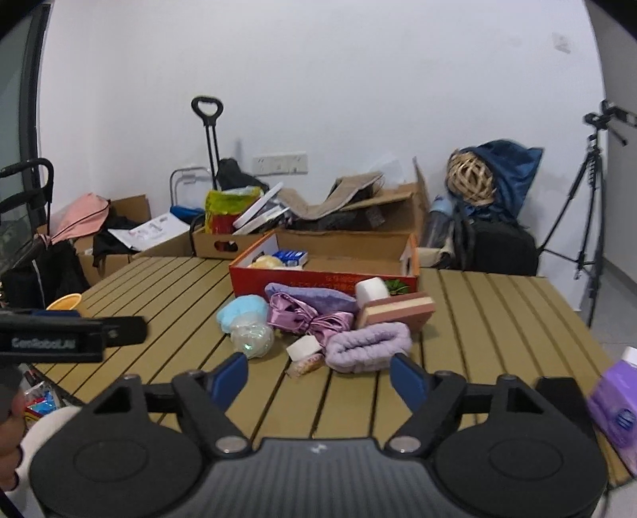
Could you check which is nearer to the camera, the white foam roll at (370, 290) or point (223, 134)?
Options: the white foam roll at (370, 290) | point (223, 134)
the white foam roll at (370, 290)
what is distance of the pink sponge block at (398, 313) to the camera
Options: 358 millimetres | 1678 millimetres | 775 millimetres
358 millimetres
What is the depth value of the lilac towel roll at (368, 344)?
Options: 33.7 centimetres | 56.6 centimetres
33.7 centimetres
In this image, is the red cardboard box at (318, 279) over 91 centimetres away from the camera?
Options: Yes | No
No
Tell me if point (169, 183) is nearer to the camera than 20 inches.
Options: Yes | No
No
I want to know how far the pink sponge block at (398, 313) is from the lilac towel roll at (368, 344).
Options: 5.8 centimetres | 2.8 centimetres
5.8 centimetres
